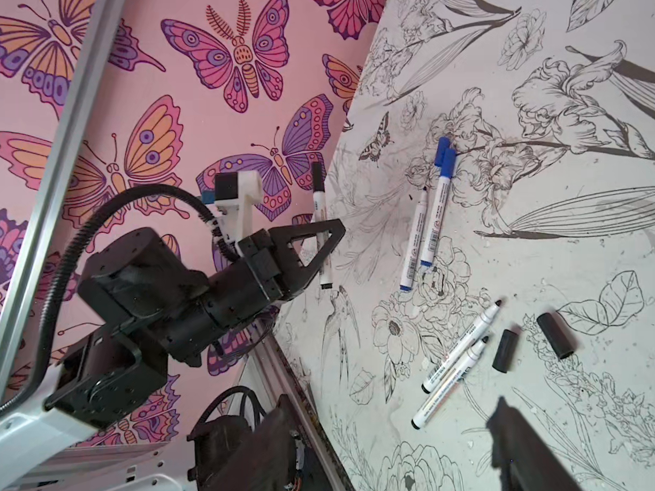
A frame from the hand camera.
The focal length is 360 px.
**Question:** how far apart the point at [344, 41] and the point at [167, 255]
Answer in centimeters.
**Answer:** They're about 56.7 cm apart.

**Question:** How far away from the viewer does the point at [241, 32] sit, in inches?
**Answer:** Roughly 25.6 in.

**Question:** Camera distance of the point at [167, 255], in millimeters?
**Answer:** The point at [167, 255] sits about 352 mm away.

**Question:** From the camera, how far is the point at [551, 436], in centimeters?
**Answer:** 27.0 cm, roughly.

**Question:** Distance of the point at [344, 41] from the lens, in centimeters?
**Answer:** The camera is 71.9 cm from the point at [344, 41].

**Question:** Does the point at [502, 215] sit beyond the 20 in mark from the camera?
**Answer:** No

